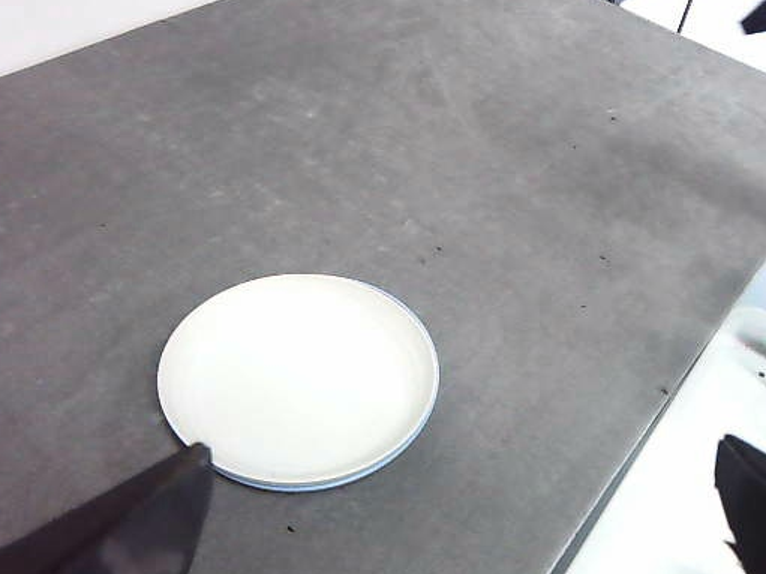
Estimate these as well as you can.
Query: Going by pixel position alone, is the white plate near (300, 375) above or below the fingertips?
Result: Above.
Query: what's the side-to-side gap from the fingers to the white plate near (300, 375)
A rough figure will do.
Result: Left by 135 millimeters.
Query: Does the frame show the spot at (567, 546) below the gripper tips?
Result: Yes.
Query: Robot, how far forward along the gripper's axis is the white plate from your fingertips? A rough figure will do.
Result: 383 millimeters.
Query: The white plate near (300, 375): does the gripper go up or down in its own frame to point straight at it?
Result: Down.
